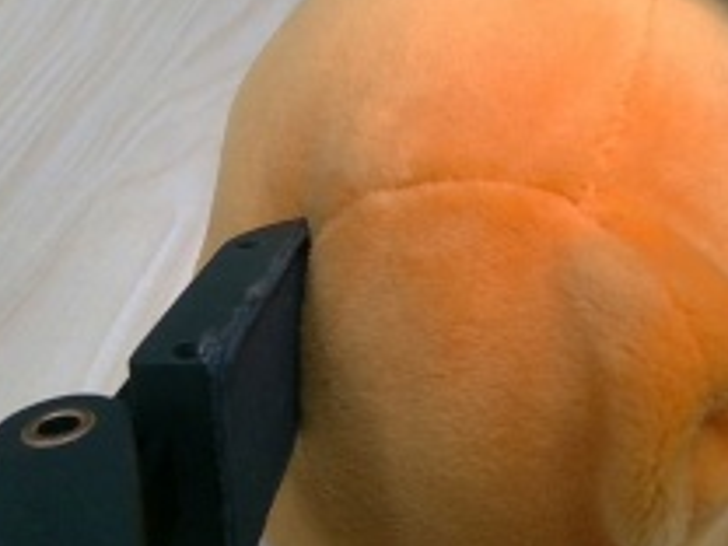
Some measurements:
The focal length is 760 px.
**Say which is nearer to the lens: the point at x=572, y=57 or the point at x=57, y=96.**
the point at x=572, y=57

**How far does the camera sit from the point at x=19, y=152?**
approximately 25.6 cm

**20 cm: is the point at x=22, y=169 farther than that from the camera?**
yes

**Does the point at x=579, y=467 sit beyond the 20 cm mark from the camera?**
no

